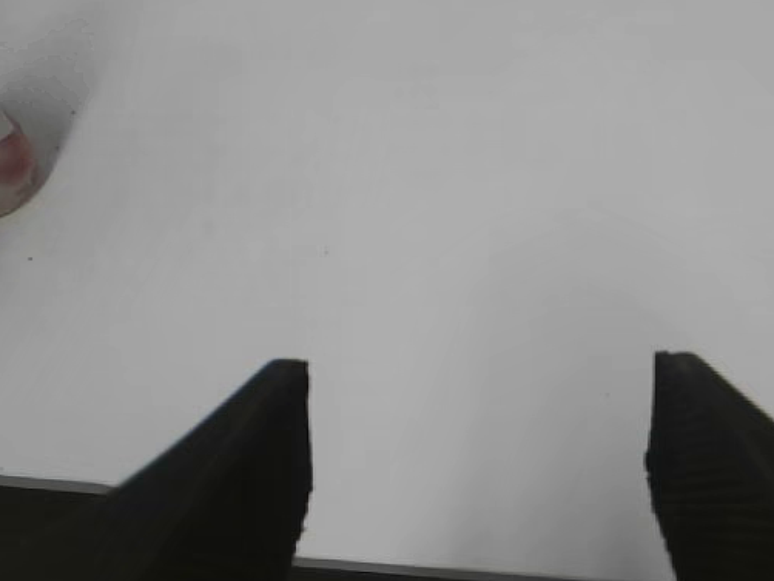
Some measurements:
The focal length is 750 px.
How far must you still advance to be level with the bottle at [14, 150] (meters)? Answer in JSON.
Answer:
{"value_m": 0.30}
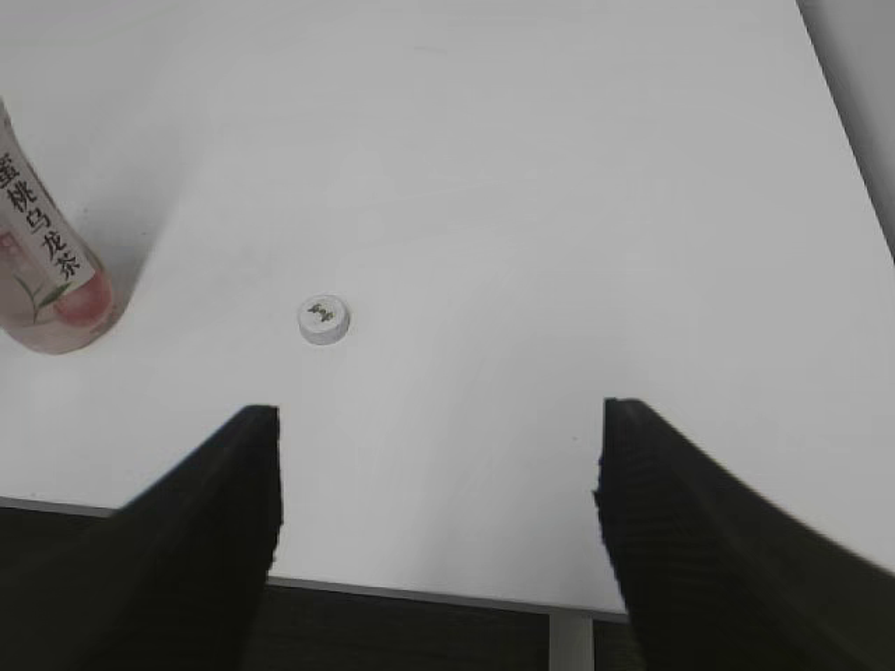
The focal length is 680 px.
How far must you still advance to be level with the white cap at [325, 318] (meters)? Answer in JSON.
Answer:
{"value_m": 0.28}
